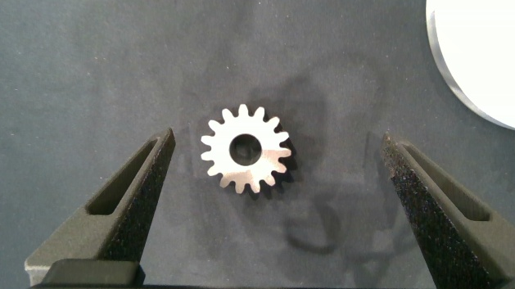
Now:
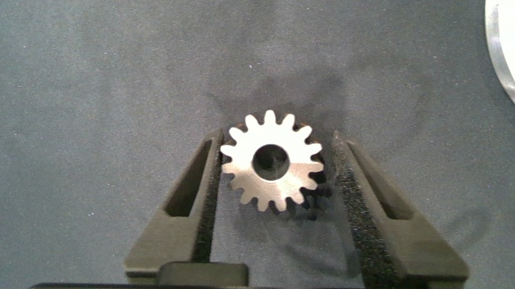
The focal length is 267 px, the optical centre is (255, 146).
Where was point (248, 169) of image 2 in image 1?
[226, 156]
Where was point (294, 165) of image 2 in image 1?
[265, 152]
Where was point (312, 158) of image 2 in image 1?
[281, 145]
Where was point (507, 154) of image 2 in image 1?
[451, 139]
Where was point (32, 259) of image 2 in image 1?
[29, 251]
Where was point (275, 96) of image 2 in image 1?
[250, 93]
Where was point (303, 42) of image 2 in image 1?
[273, 45]
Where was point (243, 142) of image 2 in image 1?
[221, 132]
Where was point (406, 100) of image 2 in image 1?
[364, 94]
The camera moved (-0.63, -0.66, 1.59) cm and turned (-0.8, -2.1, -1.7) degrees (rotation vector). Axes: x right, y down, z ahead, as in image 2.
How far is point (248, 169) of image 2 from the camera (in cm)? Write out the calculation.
Match in image 1: (226, 156)
Lens distortion: small
Without the rotation = (226, 156) rotated by (0.8, 2.1, 1.7) degrees = (236, 152)
Parallax in y = 152 - 169 = -17 px
Pixels from centre = 152 - 146 = 6 px
Depth = (focal length · move down - pixels from centre · move ahead) / parallax = (267 · (-0.66) - 6 · 1.59) / (-17) = (-176.22 - 9.54) / (-17) = -185.76 / (-17) = 10.9 cm
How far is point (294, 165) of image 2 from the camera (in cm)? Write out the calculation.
Match in image 1: (265, 152)
Lens distortion: small
Without the rotation = (265, 152) rotated by (0.8, 2.1, 1.7) degrees = (275, 149)
Parallax in x = 275 - 294 = -19 px
Pixels from centre = 275 - 255 = 20 px
Depth = (focal length · move right - pixels from centre · move ahead) / parallax = (267 · (-0.63) - 20 · 1.59) / (-19) = (-168.21 - 31.8) / (-19) = -200.01 / (-19) = 10.5 cm
